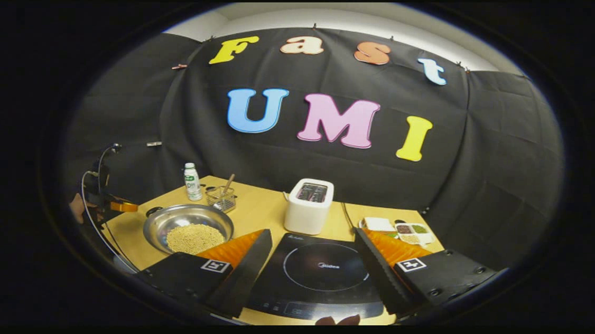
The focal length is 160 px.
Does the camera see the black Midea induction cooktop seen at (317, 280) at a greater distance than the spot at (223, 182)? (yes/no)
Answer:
no
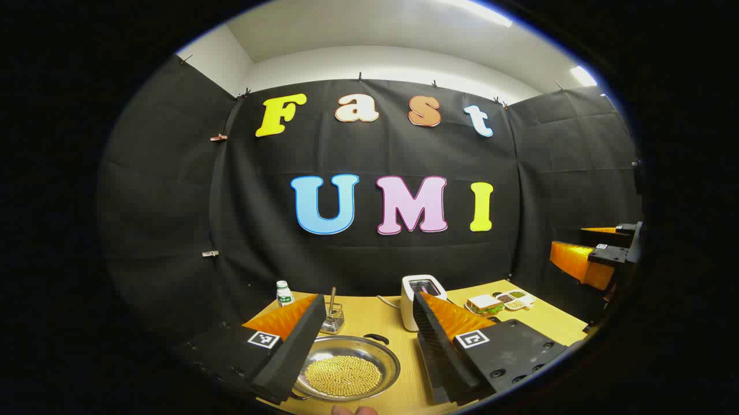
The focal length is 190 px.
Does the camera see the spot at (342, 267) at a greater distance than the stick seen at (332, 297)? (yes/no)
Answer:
yes
